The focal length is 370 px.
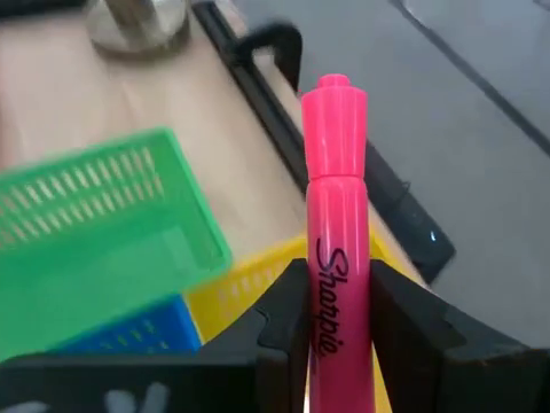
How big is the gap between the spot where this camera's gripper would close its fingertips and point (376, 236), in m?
0.115

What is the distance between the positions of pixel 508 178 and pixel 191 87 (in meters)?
1.421

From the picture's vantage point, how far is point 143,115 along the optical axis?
331 mm

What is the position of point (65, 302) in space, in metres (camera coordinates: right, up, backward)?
(-0.131, -0.060, -0.242)

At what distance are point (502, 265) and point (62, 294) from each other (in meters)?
1.301

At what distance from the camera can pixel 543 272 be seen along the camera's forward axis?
3.837ft

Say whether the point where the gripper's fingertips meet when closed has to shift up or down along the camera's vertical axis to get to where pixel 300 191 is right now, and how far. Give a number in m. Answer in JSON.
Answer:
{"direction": "up", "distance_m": 0.032}

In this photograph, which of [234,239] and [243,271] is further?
[234,239]

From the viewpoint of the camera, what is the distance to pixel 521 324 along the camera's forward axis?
1077 mm

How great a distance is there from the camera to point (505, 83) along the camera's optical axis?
1676 mm

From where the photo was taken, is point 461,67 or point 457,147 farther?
point 461,67

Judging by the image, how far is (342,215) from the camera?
9.3cm

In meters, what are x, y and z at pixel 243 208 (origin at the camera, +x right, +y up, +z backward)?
(-0.023, -0.001, -0.286)

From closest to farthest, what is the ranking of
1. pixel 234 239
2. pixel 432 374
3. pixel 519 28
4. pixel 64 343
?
pixel 432 374 < pixel 64 343 < pixel 234 239 < pixel 519 28

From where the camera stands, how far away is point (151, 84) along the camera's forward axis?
35.1 centimetres

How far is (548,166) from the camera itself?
1.417 metres

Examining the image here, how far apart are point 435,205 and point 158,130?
1234 millimetres

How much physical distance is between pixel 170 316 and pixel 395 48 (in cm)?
188.6

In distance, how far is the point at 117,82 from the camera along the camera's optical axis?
350mm

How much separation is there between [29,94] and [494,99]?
1.802 meters

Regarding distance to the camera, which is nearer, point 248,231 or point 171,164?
point 171,164

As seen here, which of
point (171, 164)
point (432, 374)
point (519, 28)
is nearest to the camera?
point (432, 374)

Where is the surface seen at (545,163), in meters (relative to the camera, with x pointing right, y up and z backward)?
(1.102, 0.175, -1.423)

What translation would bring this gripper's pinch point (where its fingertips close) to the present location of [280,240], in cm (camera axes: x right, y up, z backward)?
(-1.5, -0.5, -16.5)

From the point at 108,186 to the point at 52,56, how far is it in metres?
0.190

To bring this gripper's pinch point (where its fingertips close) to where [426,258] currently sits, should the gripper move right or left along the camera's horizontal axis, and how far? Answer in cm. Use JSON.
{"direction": "right", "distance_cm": 24.5}

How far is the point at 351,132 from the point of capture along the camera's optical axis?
0.096 metres
